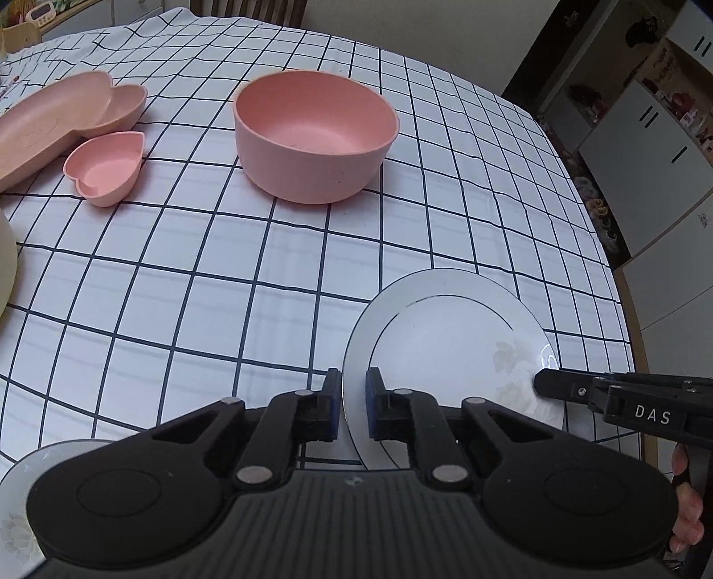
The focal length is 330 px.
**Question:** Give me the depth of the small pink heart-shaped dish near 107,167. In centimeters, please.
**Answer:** 19.4 cm

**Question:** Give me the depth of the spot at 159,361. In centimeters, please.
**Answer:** 15.6 cm

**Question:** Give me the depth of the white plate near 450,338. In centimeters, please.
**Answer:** 19.9 cm

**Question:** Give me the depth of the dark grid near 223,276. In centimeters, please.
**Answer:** 18.8 cm

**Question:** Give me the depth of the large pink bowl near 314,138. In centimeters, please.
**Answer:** 25.1 cm

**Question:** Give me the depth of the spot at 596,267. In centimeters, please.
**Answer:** 29.8 cm

